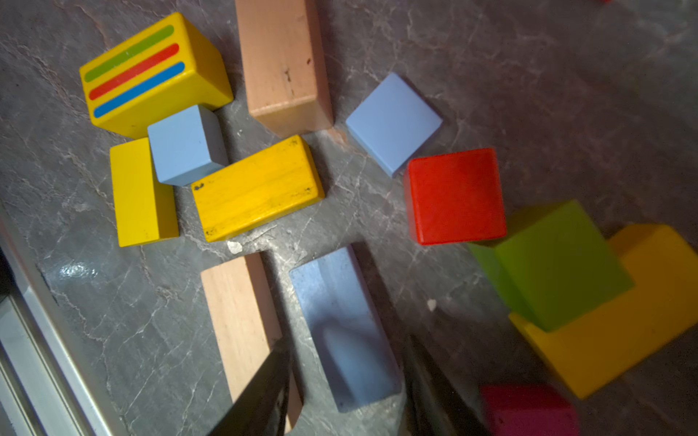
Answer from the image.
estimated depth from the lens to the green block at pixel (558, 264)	8cm
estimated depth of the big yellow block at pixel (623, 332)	9cm
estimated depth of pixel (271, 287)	13cm
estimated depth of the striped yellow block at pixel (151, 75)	11cm
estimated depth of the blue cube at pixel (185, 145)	12cm
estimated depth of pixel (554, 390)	10cm
